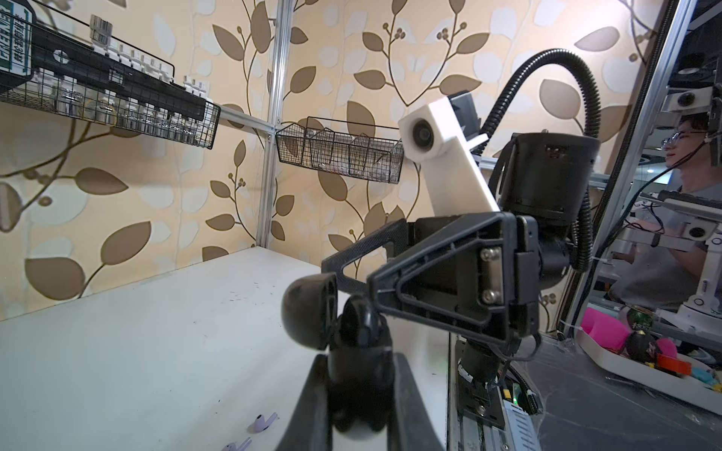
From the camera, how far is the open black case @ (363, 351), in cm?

7.2 cm

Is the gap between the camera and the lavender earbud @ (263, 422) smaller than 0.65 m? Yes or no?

Yes

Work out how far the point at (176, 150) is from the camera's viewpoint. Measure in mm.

639 mm

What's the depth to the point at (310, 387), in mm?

69 mm

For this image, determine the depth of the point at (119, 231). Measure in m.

0.563 m

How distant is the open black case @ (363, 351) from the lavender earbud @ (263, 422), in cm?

35.1 cm

